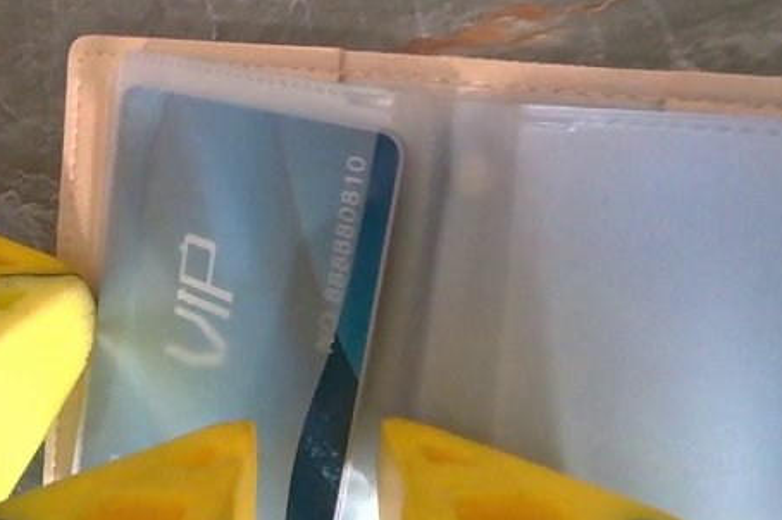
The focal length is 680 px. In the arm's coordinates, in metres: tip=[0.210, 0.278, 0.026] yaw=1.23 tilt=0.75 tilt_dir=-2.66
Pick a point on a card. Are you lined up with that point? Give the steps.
Card: at (217, 291)
Spot straight below the gripper: (333, 446)
Gap right in the image ~ -0.020 m
Gap up in the image ~ 0.021 m
Image right, in the arm's axes = (cos(yaw), sin(yaw)) = (cos(1.23), sin(1.23)) = (0.334, 0.942)
Image up, in the arm's axes = (-sin(yaw), cos(yaw)) = (-0.942, 0.334)
Move = gap right * image right + gap up * image up = -0.020 * (0.334, 0.942) + 0.021 * (-0.942, 0.334) = (-0.026, -0.012) m
New position = tip + move = (0.210, 0.278) + (-0.026, -0.012) = (0.184, 0.266) m
Distance to move = sqrt((-0.026)**2 + (-0.012)**2) = 0.029 m
Lined up (within 0.02 m)? 0.029 >= 0.02, so no
